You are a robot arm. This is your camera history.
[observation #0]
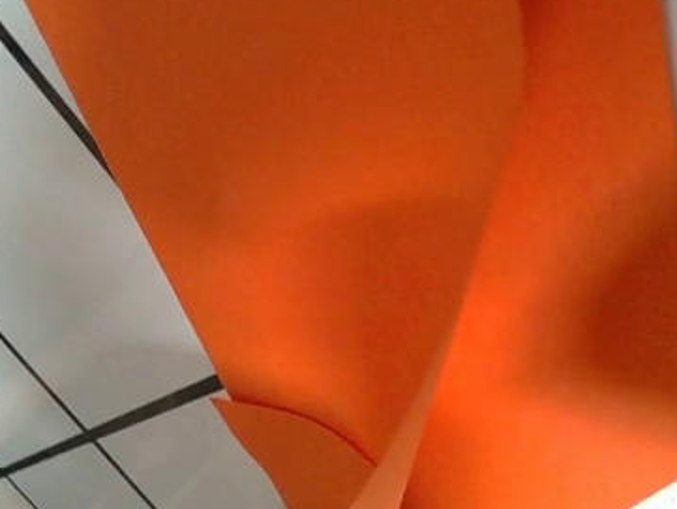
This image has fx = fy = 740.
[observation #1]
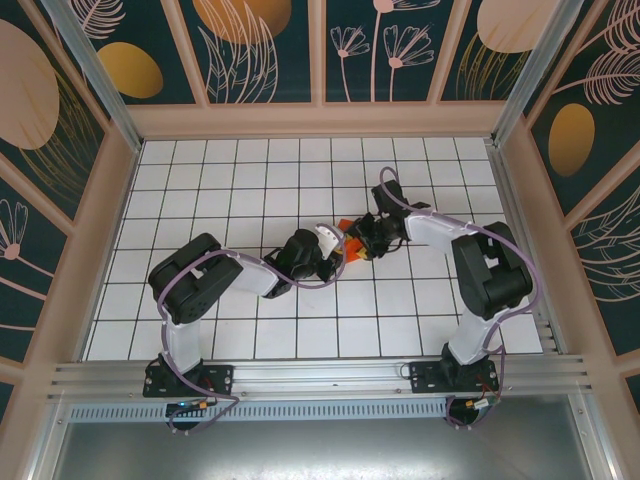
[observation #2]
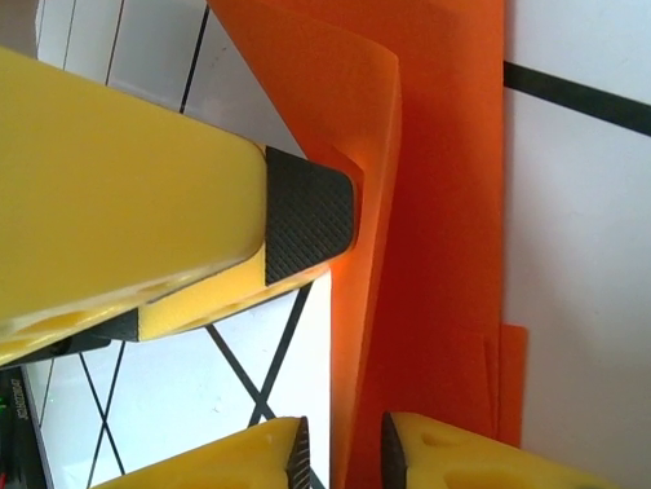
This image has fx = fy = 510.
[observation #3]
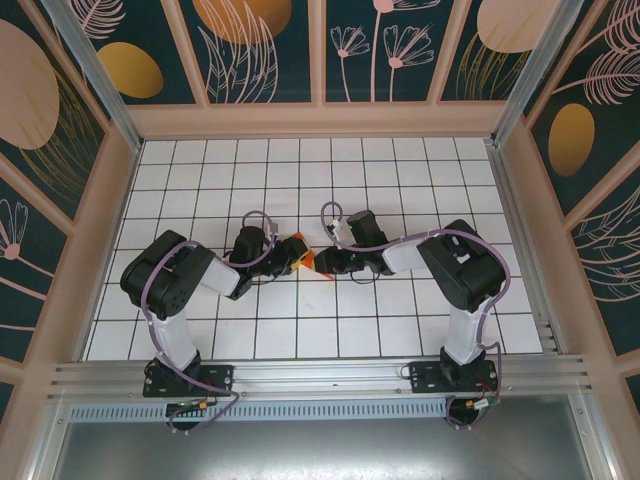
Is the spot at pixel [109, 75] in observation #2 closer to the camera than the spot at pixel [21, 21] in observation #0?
no
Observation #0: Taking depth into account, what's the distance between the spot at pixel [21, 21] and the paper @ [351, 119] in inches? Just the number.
2.6
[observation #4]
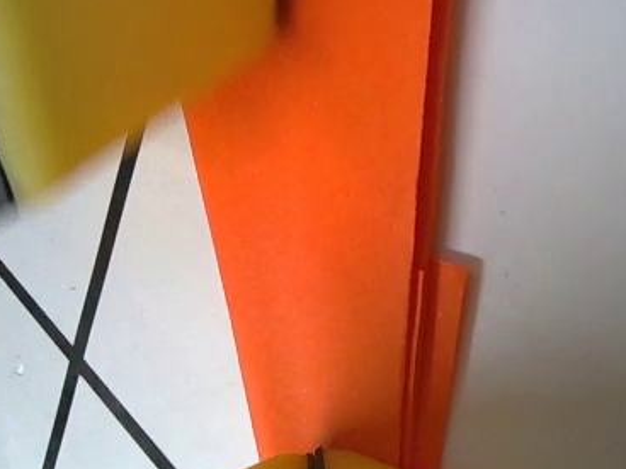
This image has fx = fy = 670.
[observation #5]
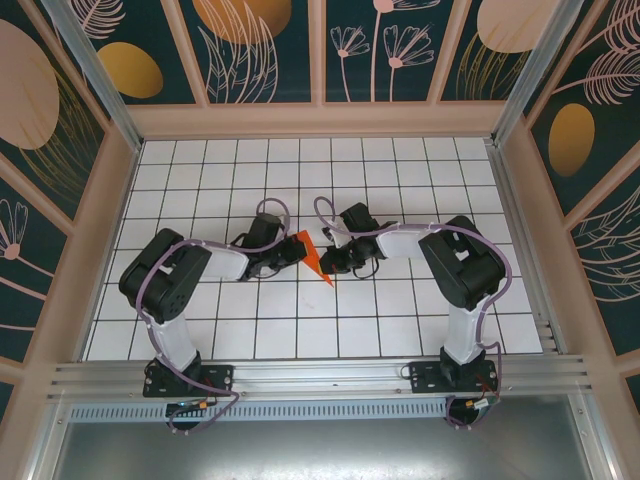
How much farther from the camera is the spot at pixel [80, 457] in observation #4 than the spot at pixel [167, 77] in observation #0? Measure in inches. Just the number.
0.9
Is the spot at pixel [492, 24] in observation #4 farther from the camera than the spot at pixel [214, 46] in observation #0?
no
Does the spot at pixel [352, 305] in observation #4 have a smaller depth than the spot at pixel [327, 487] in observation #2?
yes
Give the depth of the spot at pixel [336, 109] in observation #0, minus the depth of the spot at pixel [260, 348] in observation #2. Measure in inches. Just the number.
-1.7
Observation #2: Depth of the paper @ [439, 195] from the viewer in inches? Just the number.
3.7
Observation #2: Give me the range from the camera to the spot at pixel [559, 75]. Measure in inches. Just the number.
3.2
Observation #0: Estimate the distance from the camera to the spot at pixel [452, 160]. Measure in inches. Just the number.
3.7
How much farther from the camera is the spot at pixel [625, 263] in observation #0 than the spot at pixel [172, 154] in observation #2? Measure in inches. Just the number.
1.1
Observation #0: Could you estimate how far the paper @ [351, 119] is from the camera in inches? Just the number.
3.9
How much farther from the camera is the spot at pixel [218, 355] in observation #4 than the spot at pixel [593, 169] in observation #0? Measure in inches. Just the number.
0.9
